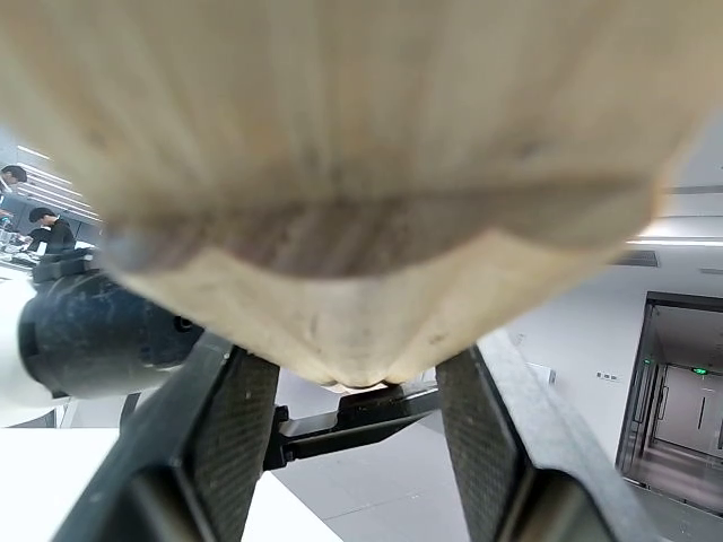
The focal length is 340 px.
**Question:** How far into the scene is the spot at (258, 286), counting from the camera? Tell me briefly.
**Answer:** In this image, the depth of the spot at (258, 286) is roughly 5.3 cm.

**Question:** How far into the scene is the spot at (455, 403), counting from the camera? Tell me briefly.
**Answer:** In this image, the depth of the spot at (455, 403) is roughly 7.8 cm.

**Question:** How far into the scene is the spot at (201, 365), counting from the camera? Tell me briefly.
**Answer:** In this image, the depth of the spot at (201, 365) is roughly 7.0 cm.

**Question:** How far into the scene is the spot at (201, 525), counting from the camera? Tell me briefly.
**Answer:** In this image, the depth of the spot at (201, 525) is roughly 6.1 cm.

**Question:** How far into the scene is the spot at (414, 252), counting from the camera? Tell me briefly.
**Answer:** In this image, the depth of the spot at (414, 252) is roughly 4.9 cm.

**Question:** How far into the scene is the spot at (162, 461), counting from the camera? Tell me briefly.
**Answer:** In this image, the depth of the spot at (162, 461) is roughly 5.5 cm.

